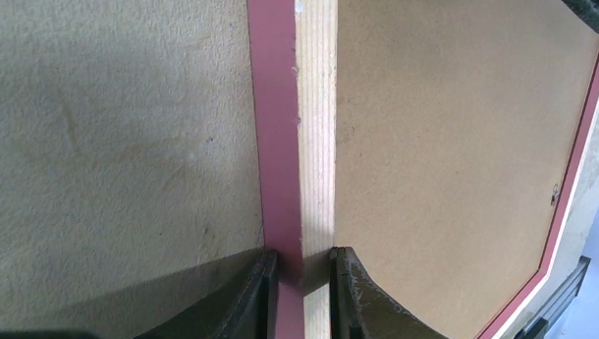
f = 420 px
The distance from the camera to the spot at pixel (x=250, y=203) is 0.141 metres.
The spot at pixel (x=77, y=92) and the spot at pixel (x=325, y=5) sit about 0.067 metres from each other.
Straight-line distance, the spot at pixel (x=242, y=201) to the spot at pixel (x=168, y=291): 0.035 metres.
